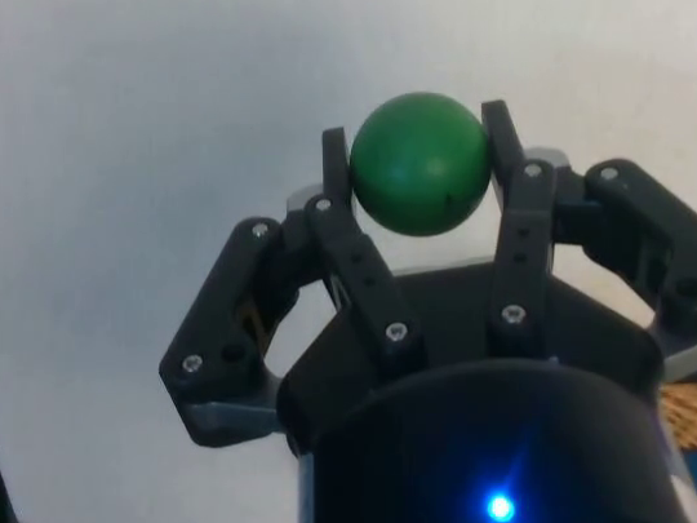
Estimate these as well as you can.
| point (76, 435) depth estimate | 49.5 cm. |
| more remote of point (671, 78) and point (101, 322) | Point (101, 322). |
| larger camera distance point (209, 475) or point (238, 80) | Point (209, 475). |
| Euclidean point (20, 167)–point (671, 78) | 30.1 cm. |
| point (118, 147) distance from point (238, 80) | 6.9 cm. |
| d(point (209, 475), point (76, 435)) | 8.9 cm. |
| point (118, 147) camera distance | 37.0 cm. |
| estimated depth of point (20, 167) | 37.7 cm. |
